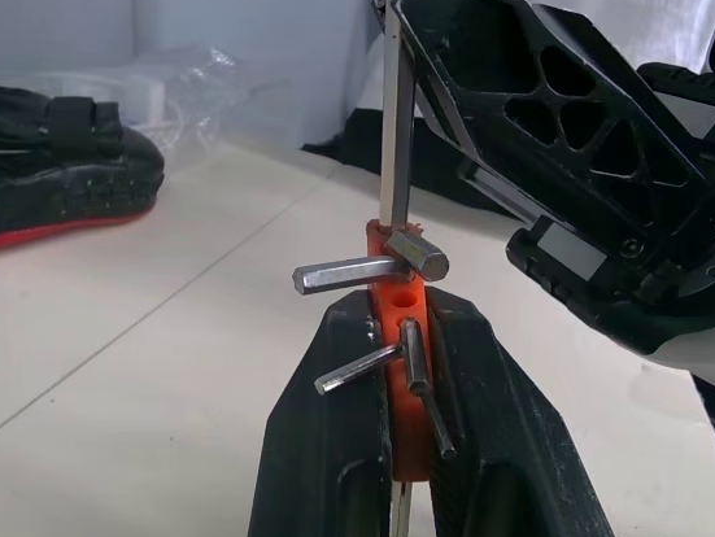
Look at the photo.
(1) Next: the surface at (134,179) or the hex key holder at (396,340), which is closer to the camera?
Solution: hex key holder at (396,340)
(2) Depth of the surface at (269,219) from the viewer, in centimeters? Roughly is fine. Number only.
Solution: 49
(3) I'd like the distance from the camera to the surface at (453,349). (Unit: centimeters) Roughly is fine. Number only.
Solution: 7
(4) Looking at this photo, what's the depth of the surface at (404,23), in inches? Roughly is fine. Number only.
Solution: 3
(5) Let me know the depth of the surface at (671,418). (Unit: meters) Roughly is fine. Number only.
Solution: 0.37
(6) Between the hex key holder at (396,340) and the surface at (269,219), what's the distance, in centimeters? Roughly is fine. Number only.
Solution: 43
